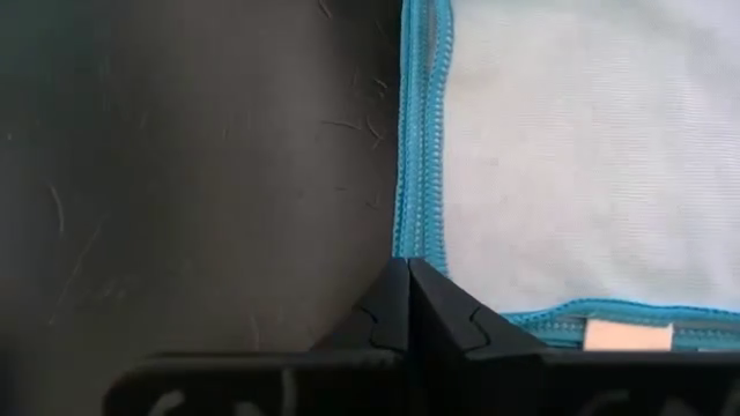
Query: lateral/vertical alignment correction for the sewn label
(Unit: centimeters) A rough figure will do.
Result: right: 6 cm / down: 2 cm
